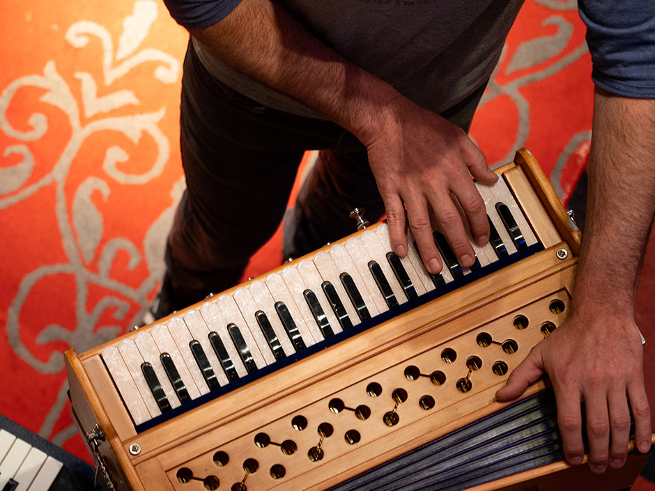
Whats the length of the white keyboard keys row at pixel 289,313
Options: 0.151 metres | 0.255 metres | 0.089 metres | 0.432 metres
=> 0.432 metres
